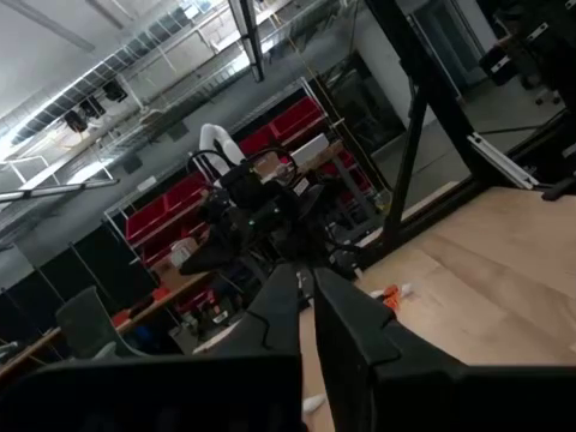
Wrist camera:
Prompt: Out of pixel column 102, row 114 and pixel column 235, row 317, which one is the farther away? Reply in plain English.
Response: Looks like pixel column 102, row 114.

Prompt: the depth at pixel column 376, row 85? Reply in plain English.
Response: Its depth is about 15.5 feet.

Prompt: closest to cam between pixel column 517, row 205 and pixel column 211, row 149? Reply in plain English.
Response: The nearer one is pixel column 517, row 205.

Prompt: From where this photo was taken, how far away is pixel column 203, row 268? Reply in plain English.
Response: 2.0 feet from the camera.

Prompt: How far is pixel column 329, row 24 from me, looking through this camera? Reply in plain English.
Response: 15.8 feet.

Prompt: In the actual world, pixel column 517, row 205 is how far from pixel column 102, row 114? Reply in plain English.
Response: About 15.2 feet, straight-line.

